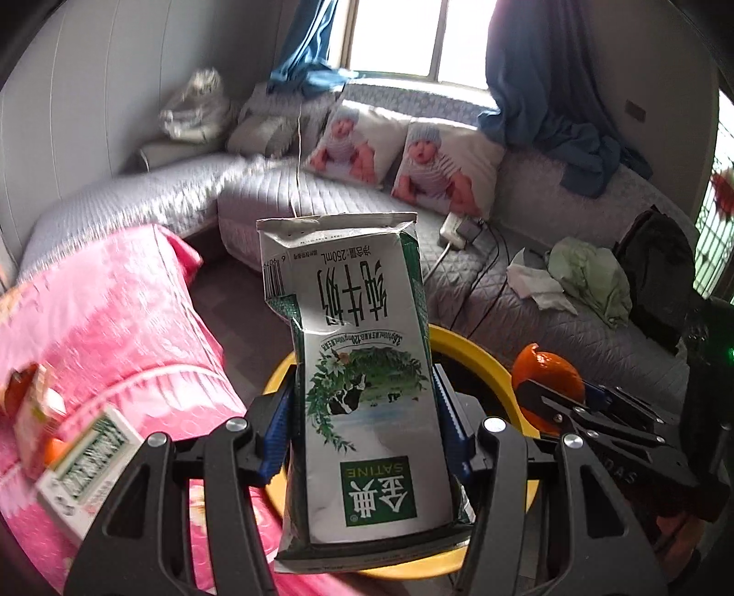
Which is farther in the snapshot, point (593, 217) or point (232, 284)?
point (232, 284)

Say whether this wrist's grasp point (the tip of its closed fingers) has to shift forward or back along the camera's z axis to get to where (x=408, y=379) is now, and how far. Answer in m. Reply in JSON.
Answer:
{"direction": "back", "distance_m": 0.025}

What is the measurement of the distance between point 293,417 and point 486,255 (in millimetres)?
733

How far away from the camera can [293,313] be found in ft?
0.388

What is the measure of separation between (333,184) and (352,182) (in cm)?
8.3

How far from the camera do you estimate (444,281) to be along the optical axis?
0.620m

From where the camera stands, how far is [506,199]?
37.72 inches

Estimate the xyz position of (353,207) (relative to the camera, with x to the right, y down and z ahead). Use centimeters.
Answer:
(-4.7, -28.0, 85.2)

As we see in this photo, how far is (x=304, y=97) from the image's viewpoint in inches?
50.98

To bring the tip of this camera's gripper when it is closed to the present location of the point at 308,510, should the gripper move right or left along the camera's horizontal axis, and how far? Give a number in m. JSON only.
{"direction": "left", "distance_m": 0.020}

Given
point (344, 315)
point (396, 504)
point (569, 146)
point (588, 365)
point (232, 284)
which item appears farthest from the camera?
point (232, 284)

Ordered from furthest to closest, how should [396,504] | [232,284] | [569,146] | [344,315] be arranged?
[232,284] > [569,146] > [344,315] > [396,504]

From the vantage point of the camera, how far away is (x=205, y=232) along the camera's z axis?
3.352 ft

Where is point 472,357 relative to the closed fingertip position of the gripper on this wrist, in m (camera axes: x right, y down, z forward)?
(0.122, 0.035, 0.178)

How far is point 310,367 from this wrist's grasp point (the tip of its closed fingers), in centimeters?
3.3

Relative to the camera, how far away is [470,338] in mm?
626

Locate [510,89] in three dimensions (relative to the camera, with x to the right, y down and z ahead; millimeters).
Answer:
(540, -787, 746)

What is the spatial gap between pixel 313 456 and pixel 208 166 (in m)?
1.538

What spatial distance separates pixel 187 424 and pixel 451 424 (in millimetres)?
201

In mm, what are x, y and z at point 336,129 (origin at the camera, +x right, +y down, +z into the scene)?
(-139, -739, 1079)

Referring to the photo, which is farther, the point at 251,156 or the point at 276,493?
the point at 251,156

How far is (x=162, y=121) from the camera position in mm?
1076

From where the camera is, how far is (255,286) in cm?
113.7

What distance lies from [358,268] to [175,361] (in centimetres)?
22.2

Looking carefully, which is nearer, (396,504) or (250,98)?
(396,504)

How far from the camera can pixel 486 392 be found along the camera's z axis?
0.967 ft
